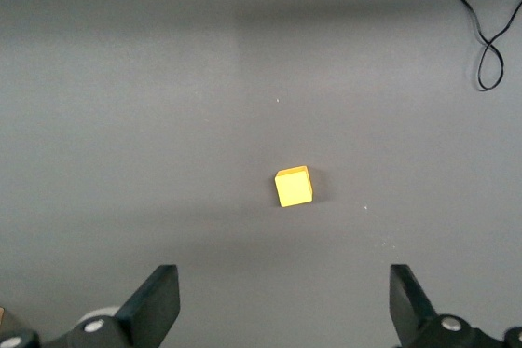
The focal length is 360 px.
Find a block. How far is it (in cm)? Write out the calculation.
Pixel: (294, 187)
Edges: (276, 190), (311, 183)
Size in the image = sqrt((311 - 276)^2 + (190 - 183)^2) = 36 px
Physical size ≈ 5.7 cm
Depth = focal length * physical size / size in the image = 360 * 5.7 / 36 = 57.0 cm
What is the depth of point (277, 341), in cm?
66.3
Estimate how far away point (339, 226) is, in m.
0.629
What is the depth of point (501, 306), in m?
0.635
